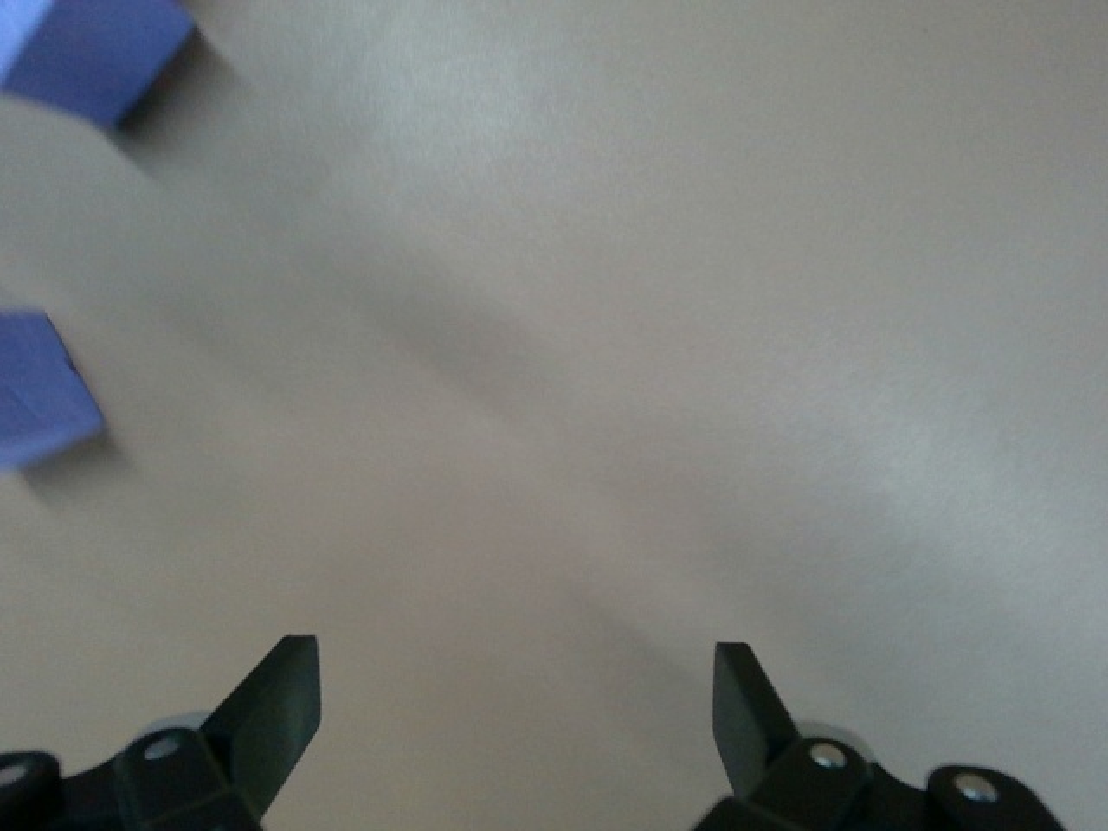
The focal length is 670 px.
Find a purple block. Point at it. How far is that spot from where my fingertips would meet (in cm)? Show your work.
Where the fingertips would meet: at (517, 676), depth ≈ 16.4 cm
Purple block: at (47, 407), depth ≈ 30.1 cm
Ahead = object depth - fingertip depth = 30.1 - 16.4 = 13.7 cm
Right of the fingertips ≈ -22.2 cm
Down from the fingertips ≈ -6.9 cm
Total distance = √(ahead² + right² + down²) = √(13.7² + (-22.2)² + (-6.9)²) = 27.0 cm
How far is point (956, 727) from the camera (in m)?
0.317
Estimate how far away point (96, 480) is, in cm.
33.2
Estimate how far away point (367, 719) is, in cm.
34.4
